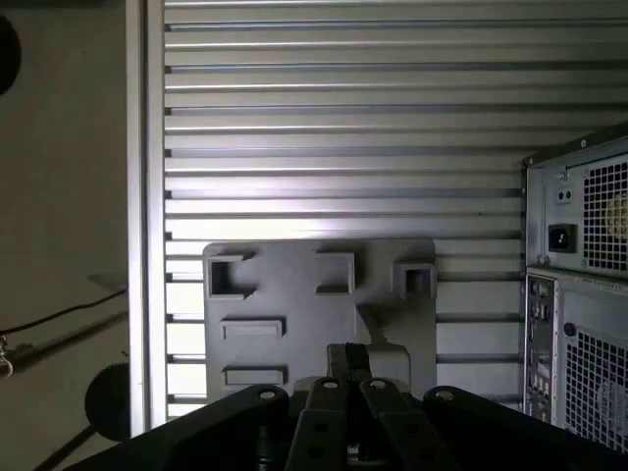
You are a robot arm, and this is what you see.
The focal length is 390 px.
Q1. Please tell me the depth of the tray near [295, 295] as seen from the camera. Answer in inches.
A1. Approximately 14 inches.

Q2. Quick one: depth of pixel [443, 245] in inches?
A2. Approximately 14 inches.

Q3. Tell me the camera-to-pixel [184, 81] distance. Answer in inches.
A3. Approximately 14 inches.

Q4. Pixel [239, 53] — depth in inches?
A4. Approximately 14 inches.

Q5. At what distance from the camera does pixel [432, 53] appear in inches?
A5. Approximately 14 inches.

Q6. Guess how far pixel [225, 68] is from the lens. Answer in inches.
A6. Approximately 14 inches.

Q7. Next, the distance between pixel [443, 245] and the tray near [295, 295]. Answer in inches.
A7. Approximately 6 inches.

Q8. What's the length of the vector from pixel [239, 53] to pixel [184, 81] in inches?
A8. Approximately 2 inches.

